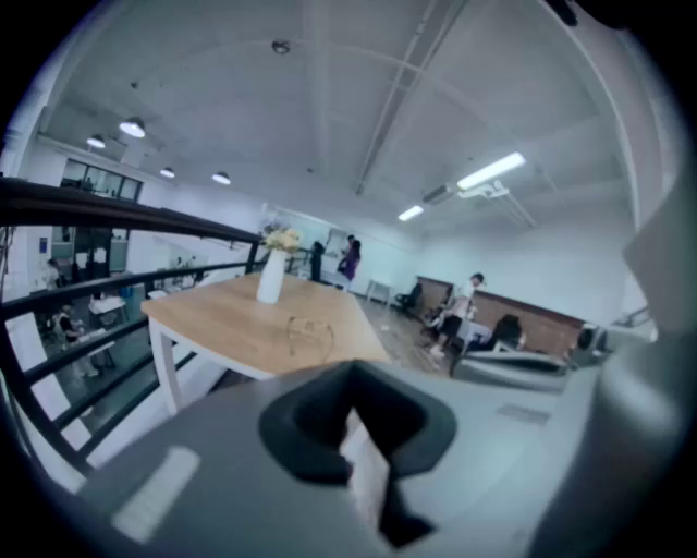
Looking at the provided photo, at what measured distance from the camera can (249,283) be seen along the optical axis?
31.77 inches

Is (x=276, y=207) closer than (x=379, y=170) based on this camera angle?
No

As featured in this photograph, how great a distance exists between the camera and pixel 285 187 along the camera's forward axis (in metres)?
4.633

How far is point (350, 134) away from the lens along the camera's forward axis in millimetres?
2704

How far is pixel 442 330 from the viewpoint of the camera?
2689 mm

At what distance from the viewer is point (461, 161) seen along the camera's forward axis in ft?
7.419

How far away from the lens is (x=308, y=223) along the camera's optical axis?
17.152ft

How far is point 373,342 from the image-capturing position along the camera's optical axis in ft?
2.065

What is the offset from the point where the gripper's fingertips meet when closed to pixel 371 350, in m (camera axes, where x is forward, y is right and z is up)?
(0.452, 0.073, -0.204)

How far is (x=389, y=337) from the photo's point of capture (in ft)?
8.967

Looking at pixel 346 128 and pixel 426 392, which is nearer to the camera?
pixel 426 392

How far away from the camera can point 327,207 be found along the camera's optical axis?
5.100m

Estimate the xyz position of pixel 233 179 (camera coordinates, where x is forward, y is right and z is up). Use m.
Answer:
(4.181, -3.768, 3.263)

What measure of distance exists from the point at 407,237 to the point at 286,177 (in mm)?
4567

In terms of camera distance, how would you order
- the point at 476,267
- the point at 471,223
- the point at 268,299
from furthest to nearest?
the point at 471,223, the point at 476,267, the point at 268,299

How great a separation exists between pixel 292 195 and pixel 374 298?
4337 millimetres

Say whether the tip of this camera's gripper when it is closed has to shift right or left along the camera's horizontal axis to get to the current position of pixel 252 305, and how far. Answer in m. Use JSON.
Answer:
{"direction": "left", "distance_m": 0.388}

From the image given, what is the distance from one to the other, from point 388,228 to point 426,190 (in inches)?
79.83

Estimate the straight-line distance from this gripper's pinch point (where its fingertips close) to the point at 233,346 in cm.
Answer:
38.0

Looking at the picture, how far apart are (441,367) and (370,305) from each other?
2.750 metres

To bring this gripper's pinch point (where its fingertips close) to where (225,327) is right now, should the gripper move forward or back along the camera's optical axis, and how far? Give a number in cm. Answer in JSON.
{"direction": "forward", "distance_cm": 27.5}

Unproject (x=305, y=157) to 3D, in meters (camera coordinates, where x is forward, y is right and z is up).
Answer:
(3.710, -1.176, 3.263)

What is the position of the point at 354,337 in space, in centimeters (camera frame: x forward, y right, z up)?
(63.3, 2.0, -23.2)

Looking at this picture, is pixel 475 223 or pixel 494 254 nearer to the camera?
pixel 494 254

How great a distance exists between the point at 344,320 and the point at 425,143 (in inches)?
129.90

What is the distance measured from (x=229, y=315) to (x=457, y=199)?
4.518m

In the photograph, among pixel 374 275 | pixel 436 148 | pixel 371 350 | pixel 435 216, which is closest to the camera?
pixel 371 350
